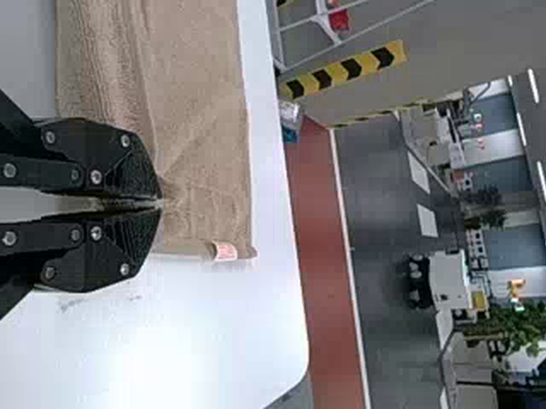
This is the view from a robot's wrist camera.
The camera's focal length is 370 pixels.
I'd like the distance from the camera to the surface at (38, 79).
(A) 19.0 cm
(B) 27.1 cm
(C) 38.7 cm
(B)
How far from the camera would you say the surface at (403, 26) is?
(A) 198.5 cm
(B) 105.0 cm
(A)
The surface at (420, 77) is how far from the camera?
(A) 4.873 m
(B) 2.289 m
(B)
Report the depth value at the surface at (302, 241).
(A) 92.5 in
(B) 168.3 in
(A)
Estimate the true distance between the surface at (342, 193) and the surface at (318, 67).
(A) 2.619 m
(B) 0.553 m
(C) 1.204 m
(C)
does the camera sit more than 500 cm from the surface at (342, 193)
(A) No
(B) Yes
(A)
